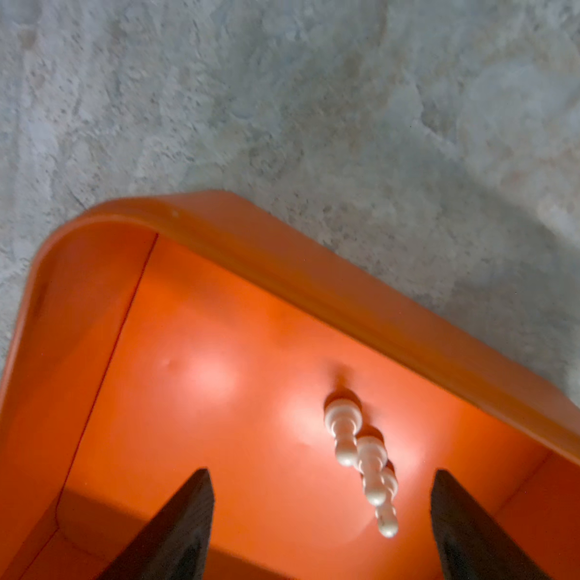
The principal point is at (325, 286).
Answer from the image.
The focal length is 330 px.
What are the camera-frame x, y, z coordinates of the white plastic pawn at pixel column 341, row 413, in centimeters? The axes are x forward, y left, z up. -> (13.0, -0.8, -4.3)
